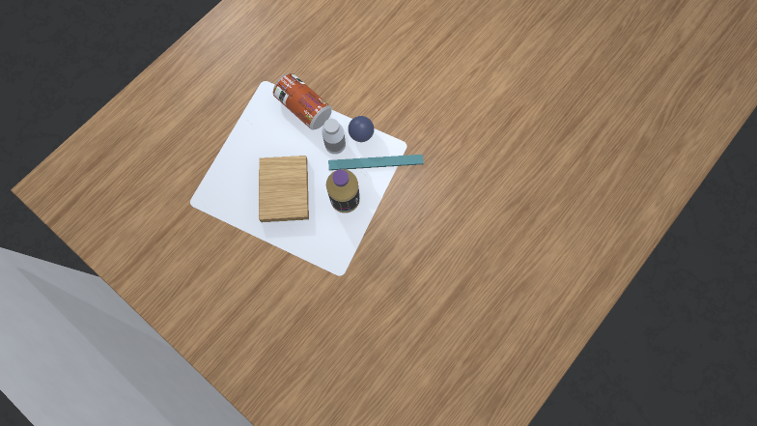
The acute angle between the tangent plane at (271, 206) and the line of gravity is 90°.
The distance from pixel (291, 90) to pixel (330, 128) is 6 inches.
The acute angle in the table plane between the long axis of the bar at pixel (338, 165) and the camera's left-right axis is 4°.
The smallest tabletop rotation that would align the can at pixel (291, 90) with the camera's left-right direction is 43°.
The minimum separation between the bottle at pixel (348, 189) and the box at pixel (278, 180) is 2 inches.
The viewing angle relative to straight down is 15°.
